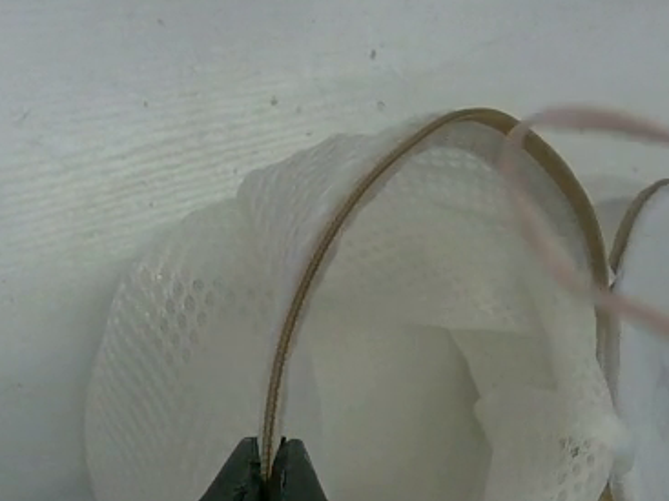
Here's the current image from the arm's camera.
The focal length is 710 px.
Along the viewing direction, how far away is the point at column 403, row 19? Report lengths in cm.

27.6 centimetres.

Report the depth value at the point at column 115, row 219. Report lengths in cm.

22.5 centimetres.

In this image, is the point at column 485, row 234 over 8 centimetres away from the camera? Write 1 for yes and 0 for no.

1

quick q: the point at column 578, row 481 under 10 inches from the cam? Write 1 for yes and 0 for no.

1

